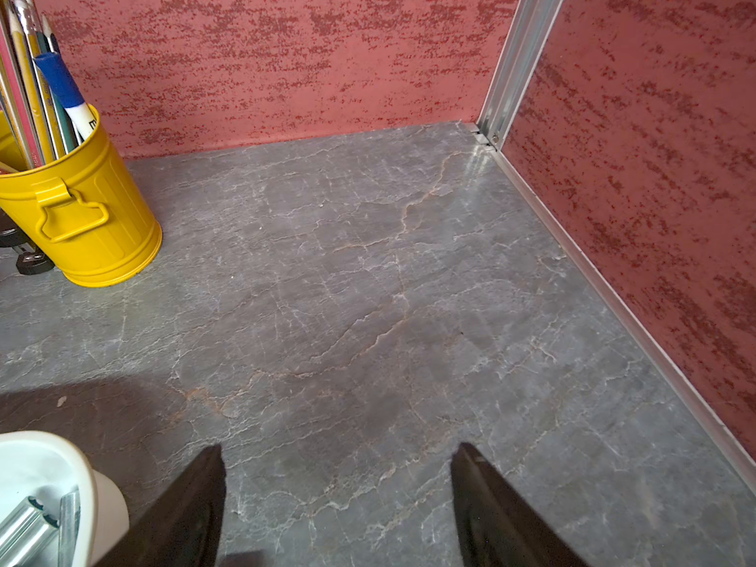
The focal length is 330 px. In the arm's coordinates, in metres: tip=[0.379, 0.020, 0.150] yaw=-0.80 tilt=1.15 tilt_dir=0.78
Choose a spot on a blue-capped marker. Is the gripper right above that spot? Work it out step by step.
Blue-capped marker: pixel (68, 94)
Going straight down, the gripper lands at: (339, 517)
Gap right in the picture ~ -0.197 m
Gap up in the picture ~ 0.228 m
Picture right, in the arm's axes = (cos(yaw), sin(yaw)) = (cos(-0.80), sin(-0.80)) = (0.697, -0.717)
Picture up, in the arm's axes = (-sin(yaw), cos(yaw)) = (0.717, 0.697)
Move = gap right * picture right + gap up * picture up = -0.197 * (0.697, -0.717) + 0.228 * (0.717, 0.697) = (0.026, 0.300) m
New position = tip + move = (0.379, 0.020) + (0.026, 0.300) = (0.405, 0.320) m
Length of the move = sqrt(0.026**2 + 0.300**2) = 0.301 m
Lined up (within 0.02 m)? 0.301 >= 0.02, so no
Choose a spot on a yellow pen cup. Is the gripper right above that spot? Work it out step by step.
Yellow pen cup: pixel (89, 229)
Going straight down, the gripper lands at: (339, 517)
Gap right in the picture ~ -0.193 m
Gap up in the picture ~ 0.165 m
Picture right, in the arm's axes = (cos(yaw), sin(yaw)) = (cos(-0.80), sin(-0.80)) = (0.697, -0.717)
Picture up, in the arm's axes = (-sin(yaw), cos(yaw)) = (0.717, 0.697)
Move = gap right * picture right + gap up * picture up = -0.193 * (0.697, -0.717) + 0.165 * (0.717, 0.697) = (-0.016, 0.253) m
New position = tip + move = (0.379, 0.020) + (-0.016, 0.253) = (0.363, 0.273) m
Length of the move = sqrt((-0.016)**2 + 0.253**2) = 0.254 m
Lined up (within 0.02 m)? 0.254 >= 0.02, so no
